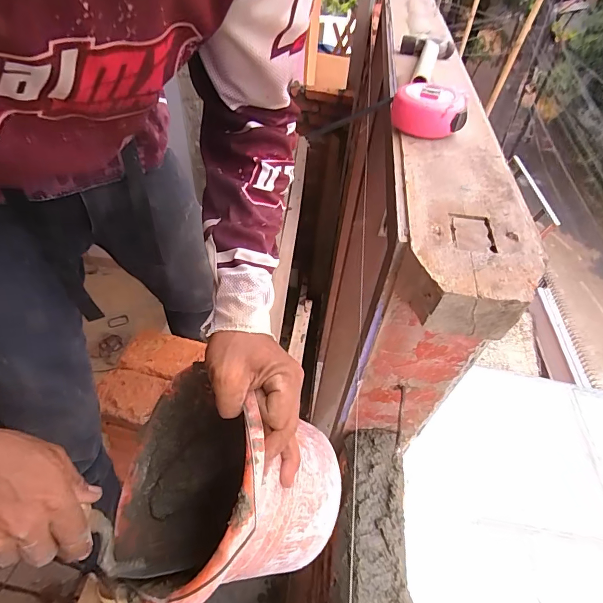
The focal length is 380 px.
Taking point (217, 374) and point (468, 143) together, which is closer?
point (217, 374)

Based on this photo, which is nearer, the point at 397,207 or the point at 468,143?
the point at 397,207

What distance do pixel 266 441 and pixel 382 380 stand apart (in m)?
0.25

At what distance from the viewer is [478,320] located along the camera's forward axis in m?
0.31

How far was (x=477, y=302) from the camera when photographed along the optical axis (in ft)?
0.97

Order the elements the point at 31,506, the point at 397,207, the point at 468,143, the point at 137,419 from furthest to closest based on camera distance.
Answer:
the point at 137,419
the point at 468,143
the point at 397,207
the point at 31,506

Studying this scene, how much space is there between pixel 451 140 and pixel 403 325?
0.786 ft

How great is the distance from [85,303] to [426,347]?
17.42 inches

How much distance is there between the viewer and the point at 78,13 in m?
0.21

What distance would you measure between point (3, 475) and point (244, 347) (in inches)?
7.96

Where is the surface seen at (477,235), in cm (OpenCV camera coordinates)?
(16.0, -6.0, 34.8)

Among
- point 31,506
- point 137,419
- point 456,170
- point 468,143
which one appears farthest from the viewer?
point 137,419

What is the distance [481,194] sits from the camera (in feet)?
1.27

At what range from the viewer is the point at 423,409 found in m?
0.56

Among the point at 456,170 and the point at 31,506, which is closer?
the point at 31,506

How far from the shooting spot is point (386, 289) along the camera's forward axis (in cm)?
38.7

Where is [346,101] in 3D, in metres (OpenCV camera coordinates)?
(0.275, -1.234, 2.370)

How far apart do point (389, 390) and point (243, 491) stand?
0.29m

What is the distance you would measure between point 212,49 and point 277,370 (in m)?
0.27

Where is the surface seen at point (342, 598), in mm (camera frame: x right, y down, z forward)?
(52, 382, 492)

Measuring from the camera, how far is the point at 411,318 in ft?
1.33

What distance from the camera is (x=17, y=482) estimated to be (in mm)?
291

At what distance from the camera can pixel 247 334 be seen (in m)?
0.32
